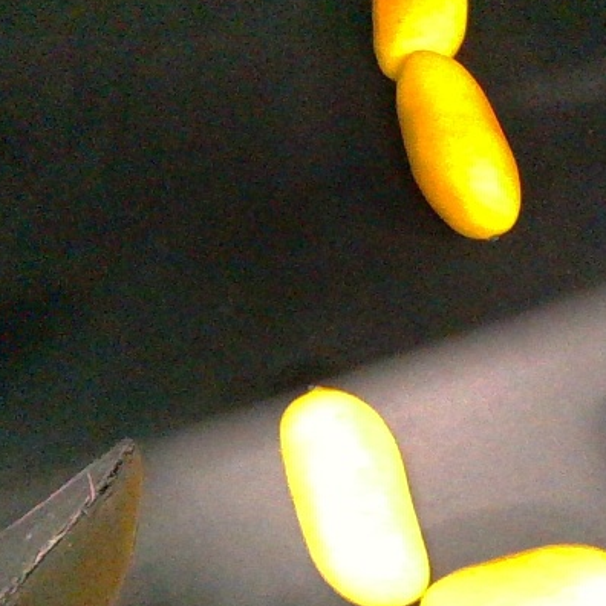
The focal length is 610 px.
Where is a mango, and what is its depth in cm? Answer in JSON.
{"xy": [352, 495], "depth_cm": 29.4}
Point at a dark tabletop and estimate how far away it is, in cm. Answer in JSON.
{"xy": [81, 185], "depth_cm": 41.3}
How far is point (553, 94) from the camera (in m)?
0.404
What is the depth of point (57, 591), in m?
0.074
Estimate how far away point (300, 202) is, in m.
0.397
